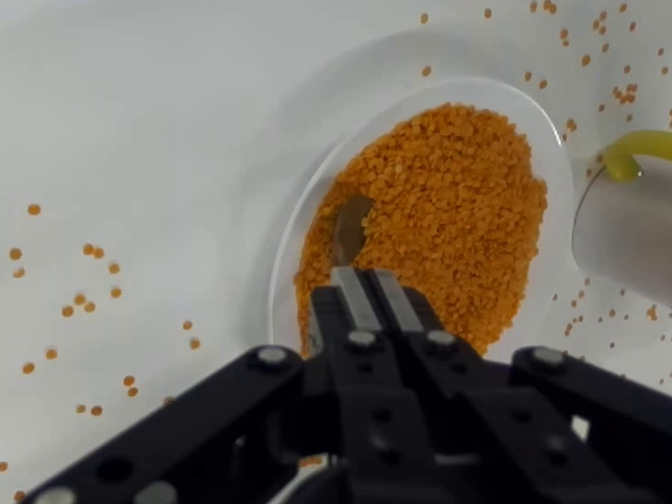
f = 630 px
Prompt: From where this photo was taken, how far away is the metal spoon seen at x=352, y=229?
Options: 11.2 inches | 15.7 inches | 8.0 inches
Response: 11.2 inches

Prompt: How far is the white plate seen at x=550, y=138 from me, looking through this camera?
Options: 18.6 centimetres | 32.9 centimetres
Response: 32.9 centimetres

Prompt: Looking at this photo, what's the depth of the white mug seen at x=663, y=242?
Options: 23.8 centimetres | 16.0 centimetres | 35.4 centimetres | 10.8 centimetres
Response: 35.4 centimetres

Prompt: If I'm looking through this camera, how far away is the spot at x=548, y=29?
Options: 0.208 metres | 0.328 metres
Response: 0.328 metres

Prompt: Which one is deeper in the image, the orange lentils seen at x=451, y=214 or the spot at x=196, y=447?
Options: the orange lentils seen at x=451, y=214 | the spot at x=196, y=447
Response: the orange lentils seen at x=451, y=214

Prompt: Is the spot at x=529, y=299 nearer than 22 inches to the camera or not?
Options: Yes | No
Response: Yes

